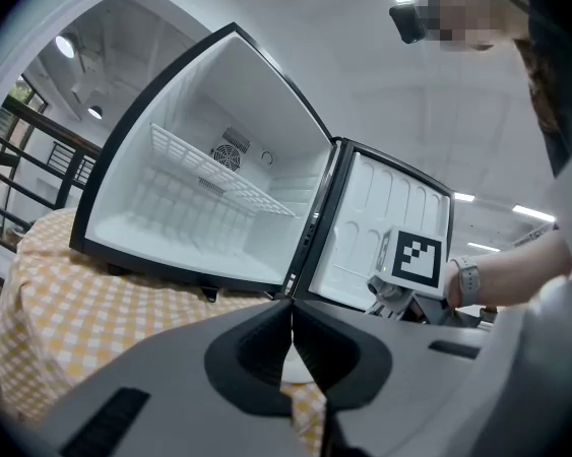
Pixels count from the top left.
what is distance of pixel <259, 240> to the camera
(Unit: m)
0.463 metres.
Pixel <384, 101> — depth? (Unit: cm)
185.9 centimetres.
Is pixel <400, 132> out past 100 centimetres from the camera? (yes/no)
Yes.
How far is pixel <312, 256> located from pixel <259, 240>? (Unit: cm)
18.7 centimetres.
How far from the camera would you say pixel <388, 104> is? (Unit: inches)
73.7 inches.
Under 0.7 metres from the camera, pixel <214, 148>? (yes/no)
Yes.
